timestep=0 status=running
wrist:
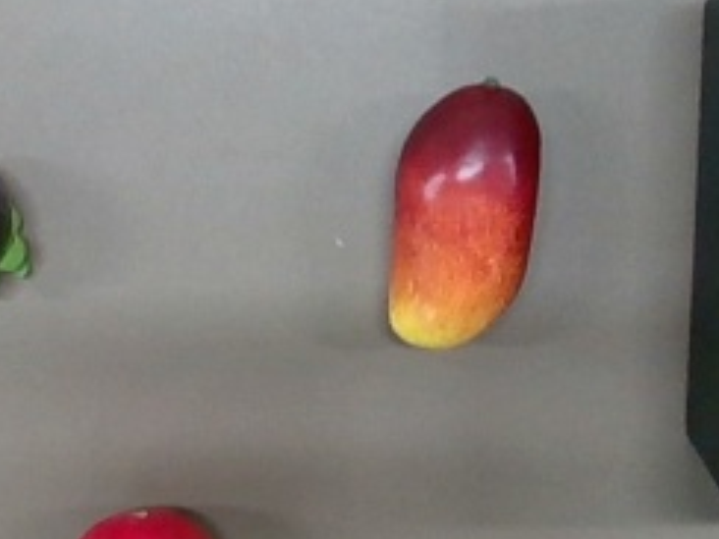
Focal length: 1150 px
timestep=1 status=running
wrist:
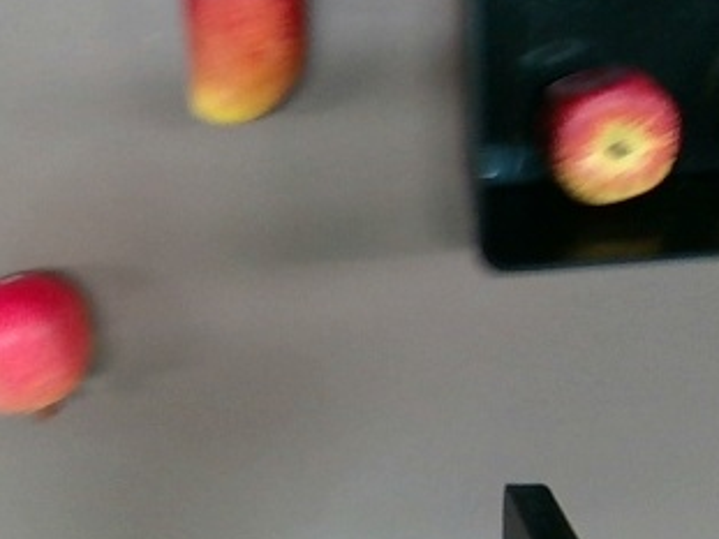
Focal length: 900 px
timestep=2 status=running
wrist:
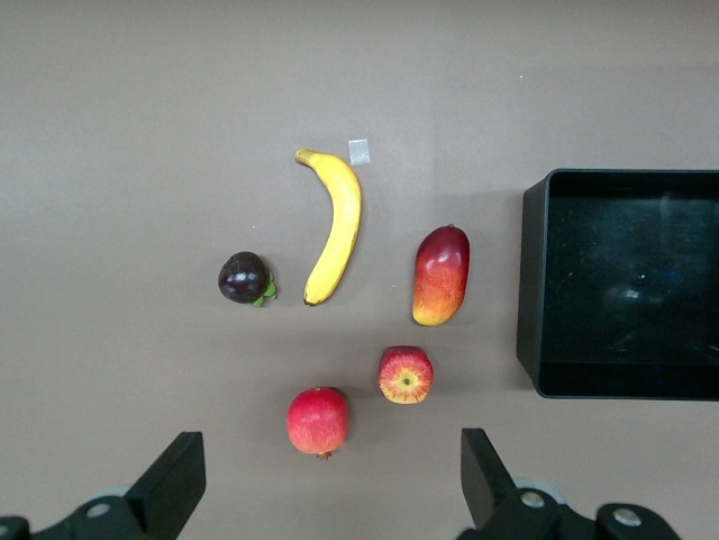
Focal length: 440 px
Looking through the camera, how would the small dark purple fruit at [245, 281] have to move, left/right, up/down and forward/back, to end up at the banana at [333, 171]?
Right by 0.10 meters, up by 0.13 meters and forward by 0.01 meters.
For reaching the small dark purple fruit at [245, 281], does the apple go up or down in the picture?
Up.
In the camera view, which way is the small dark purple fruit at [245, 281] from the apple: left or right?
Left.
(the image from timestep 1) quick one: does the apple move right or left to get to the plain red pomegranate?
Left.
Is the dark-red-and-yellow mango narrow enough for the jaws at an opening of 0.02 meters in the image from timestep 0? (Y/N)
N.
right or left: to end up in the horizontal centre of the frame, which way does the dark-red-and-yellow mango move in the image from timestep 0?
Left.
